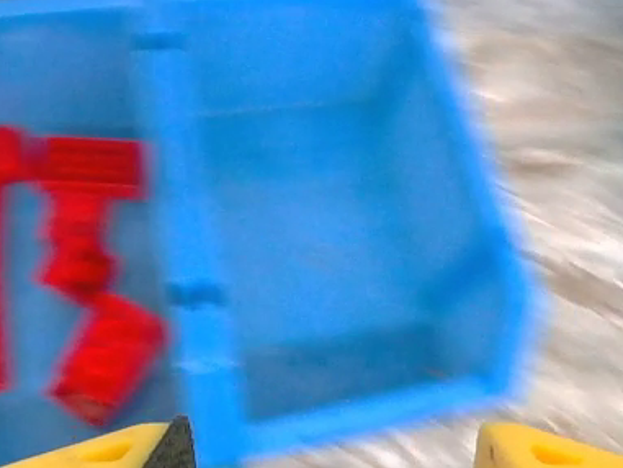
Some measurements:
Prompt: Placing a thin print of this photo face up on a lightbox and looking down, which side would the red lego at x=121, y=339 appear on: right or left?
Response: left

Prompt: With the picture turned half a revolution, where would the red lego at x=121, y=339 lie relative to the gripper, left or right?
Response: right

